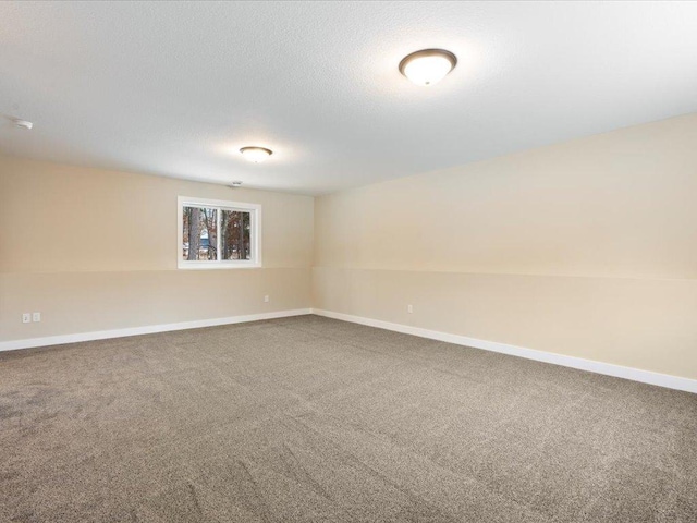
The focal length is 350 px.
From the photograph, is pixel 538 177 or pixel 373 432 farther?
pixel 538 177

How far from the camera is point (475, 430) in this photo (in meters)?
2.37

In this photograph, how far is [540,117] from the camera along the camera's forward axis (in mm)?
3186

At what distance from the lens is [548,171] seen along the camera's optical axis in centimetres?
401

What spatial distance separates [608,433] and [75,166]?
253 inches

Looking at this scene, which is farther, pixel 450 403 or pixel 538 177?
pixel 538 177

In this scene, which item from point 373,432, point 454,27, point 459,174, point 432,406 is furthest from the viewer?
point 459,174

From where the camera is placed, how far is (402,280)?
5.52 metres

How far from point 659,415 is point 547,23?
281cm

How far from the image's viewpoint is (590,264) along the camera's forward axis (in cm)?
371

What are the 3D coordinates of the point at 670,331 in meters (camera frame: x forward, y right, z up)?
(3.17, 2.90, -0.63)

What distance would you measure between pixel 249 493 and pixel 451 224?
4155 millimetres

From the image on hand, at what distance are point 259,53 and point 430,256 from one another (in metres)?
3.77

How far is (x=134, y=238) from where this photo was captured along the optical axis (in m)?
5.27

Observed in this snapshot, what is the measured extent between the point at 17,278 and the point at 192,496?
14.3ft

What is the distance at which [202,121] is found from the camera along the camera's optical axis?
3.26m

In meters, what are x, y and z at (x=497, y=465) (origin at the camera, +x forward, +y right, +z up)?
(1.96, 0.83, -1.14)

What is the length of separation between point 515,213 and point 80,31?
4.31 metres

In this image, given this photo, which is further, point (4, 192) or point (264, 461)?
point (4, 192)

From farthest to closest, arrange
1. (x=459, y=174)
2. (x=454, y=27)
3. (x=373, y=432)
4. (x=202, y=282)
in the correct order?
(x=202, y=282) → (x=459, y=174) → (x=373, y=432) → (x=454, y=27)

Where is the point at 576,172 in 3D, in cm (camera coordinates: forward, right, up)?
(379, 246, 96)

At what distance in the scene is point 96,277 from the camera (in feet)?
15.9

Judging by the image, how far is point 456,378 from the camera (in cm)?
339
